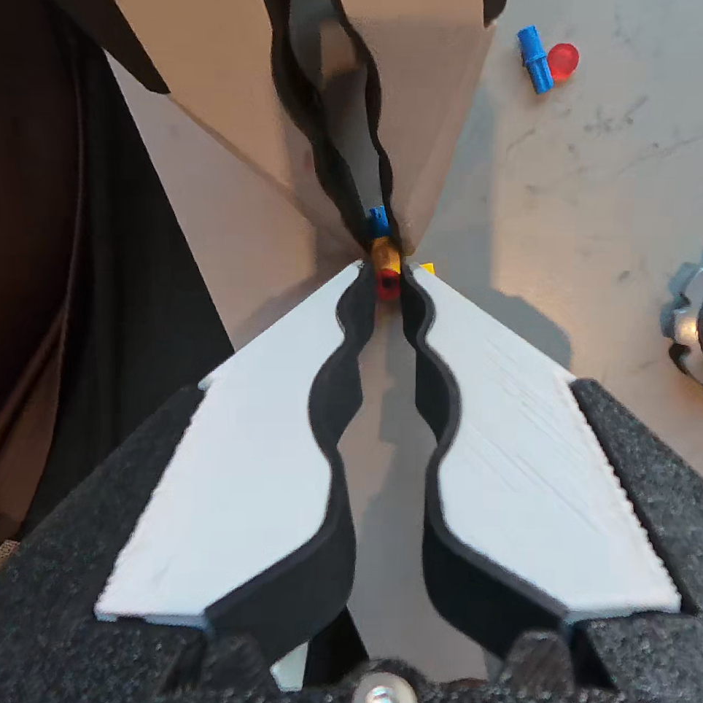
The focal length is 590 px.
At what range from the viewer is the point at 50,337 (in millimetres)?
277

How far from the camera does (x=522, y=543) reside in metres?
0.07

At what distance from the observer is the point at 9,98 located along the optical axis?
0.748 feet

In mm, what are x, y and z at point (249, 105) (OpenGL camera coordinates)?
(-19, 47, -112)

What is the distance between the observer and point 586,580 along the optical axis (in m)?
0.07

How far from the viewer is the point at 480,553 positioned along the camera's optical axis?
6.9cm

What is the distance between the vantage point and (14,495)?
0.29m

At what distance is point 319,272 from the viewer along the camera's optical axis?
16.4 cm

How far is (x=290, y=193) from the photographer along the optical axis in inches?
5.11

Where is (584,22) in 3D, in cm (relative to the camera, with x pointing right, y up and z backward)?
(5.9, 8.2, -14.0)

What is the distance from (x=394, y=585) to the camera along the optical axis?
174 mm
